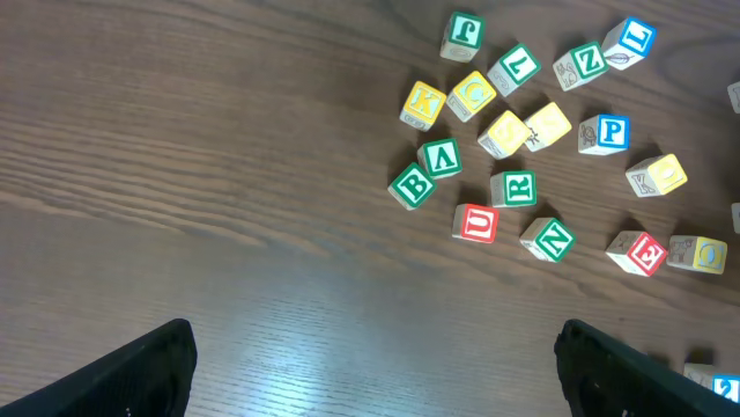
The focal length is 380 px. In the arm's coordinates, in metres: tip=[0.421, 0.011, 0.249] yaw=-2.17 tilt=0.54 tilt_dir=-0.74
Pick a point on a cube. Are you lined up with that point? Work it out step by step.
Cube: at (630, 38)
Going straight down, the gripper lands at: (349, 267)
Offset right in the picture ≈ 0.258 m
Offset up in the picture ≈ 0.213 m
Picture right, in the arm's axes = (cos(yaw), sin(yaw)) = (cos(-2.17), sin(-2.17)) = (-0.564, -0.826)
Picture up, in the arm's axes = (-sin(yaw), cos(yaw)) = (0.826, -0.564)
Move = offset right × picture right + offset up × picture up = 0.258 × (-0.564, -0.826) + 0.213 × (0.826, -0.564) = (0.030, -0.333) m
Target = tip + move = (0.421, 0.011) + (0.030, -0.333) = (0.451, -0.322) m
Distance to move = √(0.030² + (-0.333)²) = 0.334 m
Lined up (within 0.02 m)? 0.334 ≥ 0.02, so no
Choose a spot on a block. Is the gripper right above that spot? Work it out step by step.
Block: at (422, 108)
Going straight down, the gripper lands at: (349, 267)
Offset right in the picture ≈ 0.062 m
Offset up in the picture ≈ 0.142 m
Picture right, in the arm's axes = (cos(yaw), sin(yaw)) = (cos(-2.17), sin(-2.17)) = (-0.564, -0.826)
Picture up, in the arm's axes = (-sin(yaw), cos(yaw)) = (0.826, -0.564)
Move = offset right × picture right + offset up × picture up = 0.062 × (-0.564, -0.826) + 0.142 × (0.826, -0.564) = (0.082, -0.131) m
Target = tip + move = (0.421, 0.011) + (0.082, -0.131) = (0.503, -0.120) m
Distance to move = √(0.082² + (-0.131)²) = 0.155 m
Lined up (within 0.02 m)? 0.155 ≥ 0.02, so no
